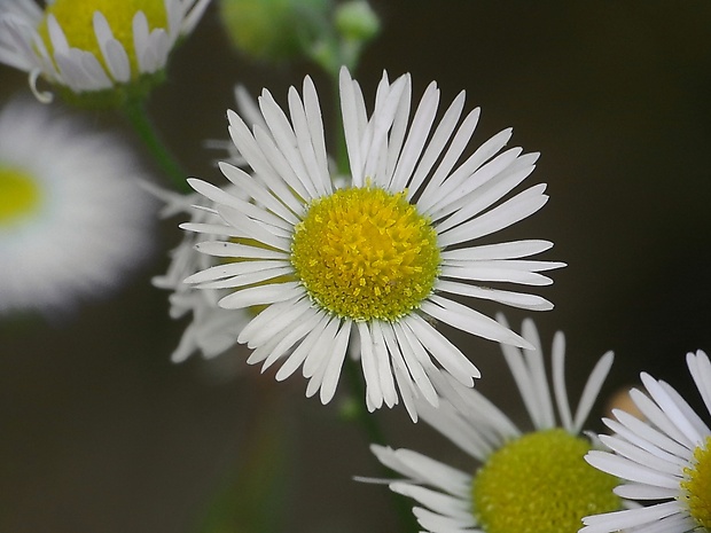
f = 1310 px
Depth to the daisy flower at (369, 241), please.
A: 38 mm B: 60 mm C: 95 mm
B: 60 mm
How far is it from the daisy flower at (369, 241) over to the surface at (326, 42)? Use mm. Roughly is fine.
17 mm
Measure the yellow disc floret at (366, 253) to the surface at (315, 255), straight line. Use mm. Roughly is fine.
2 mm
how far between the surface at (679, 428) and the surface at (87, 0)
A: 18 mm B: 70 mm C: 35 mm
C: 35 mm
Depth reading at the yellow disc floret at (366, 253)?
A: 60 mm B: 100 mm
A: 60 mm
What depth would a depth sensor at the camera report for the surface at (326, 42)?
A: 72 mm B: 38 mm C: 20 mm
A: 72 mm
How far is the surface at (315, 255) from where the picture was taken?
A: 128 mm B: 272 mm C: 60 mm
C: 60 mm
